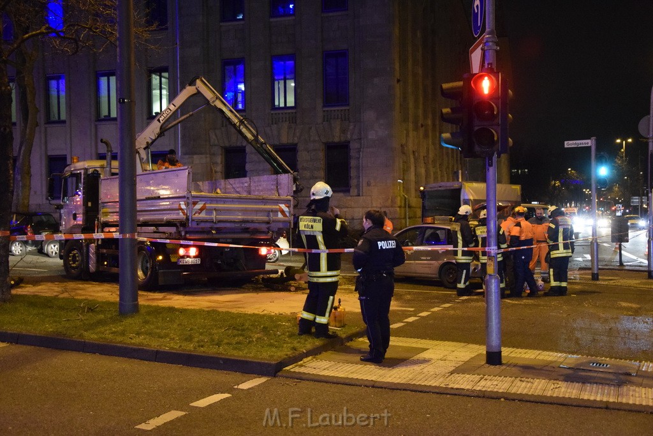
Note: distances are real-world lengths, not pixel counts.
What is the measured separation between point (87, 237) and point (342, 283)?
616 cm

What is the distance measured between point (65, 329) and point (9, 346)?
702 mm

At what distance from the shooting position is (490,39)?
23.5 feet

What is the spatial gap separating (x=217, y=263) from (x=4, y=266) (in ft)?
14.2

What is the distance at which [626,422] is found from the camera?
522cm

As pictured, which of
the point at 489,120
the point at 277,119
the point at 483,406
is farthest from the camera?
the point at 277,119

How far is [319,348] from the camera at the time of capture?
7.66 meters

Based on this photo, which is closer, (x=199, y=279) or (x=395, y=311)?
(x=395, y=311)

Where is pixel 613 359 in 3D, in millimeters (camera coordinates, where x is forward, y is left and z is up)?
(7398, -3260, -1610)

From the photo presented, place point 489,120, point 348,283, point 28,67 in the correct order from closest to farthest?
1. point 489,120
2. point 348,283
3. point 28,67

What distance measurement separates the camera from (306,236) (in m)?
7.88

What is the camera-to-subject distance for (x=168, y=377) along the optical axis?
684 cm

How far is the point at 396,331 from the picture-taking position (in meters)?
9.35

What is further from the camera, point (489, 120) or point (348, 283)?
point (348, 283)

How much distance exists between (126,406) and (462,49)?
40401 millimetres

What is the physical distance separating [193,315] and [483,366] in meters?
4.76

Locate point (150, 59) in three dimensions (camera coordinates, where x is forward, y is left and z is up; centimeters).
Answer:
(2930, 794, 712)

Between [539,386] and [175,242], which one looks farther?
[175,242]

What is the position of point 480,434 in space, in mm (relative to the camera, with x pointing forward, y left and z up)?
(4984, -1180, -1657)

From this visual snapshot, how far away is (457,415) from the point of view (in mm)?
5465

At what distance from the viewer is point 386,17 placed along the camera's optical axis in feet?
85.7

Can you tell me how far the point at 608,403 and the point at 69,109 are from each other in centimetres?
2957

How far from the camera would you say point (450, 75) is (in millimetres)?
37594
